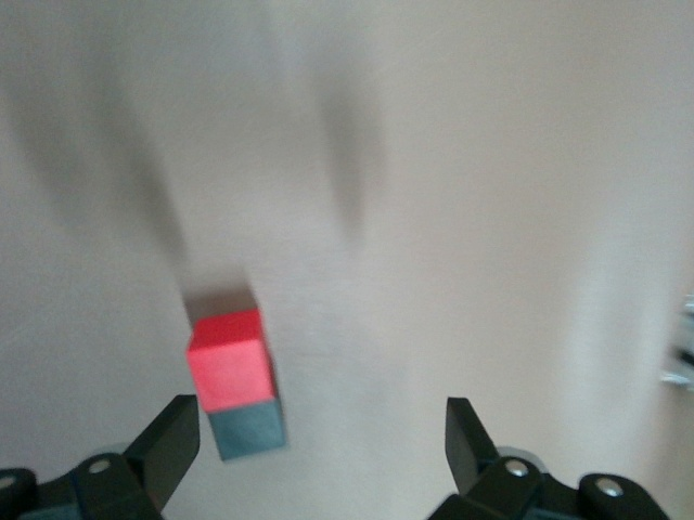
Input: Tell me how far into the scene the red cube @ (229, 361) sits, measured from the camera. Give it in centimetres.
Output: roughly 17.4 centimetres
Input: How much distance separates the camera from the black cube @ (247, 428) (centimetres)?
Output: roughly 18.7 centimetres
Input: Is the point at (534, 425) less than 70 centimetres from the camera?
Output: yep
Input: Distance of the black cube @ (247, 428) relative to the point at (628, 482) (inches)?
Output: roughly 5.7 inches
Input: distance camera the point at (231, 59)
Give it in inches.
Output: roughly 7.0 inches
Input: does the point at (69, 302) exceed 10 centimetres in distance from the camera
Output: yep
